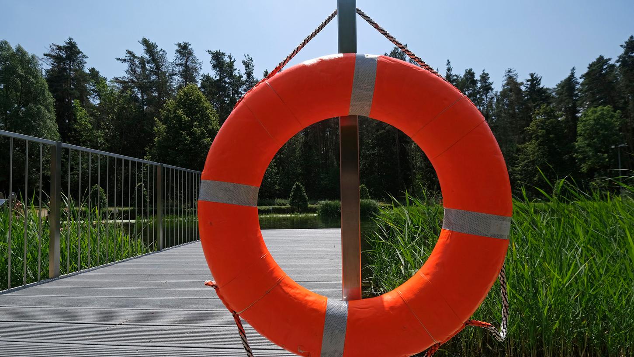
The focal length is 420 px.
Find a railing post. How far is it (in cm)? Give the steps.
Pixel: (54, 209)
Endpoints: (53, 277), (57, 141)
Size in pixels = √((57 − 53)² + (277 − 141)²) = 136 px
Physical size ≈ 111.1 cm
Depth = focal length × physical size ÷ size in pixels = 420 × 111.1 ÷ 136 = 343.1 cm
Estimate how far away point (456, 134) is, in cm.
199.4
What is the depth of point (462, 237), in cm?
196.6
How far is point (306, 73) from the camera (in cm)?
202.4
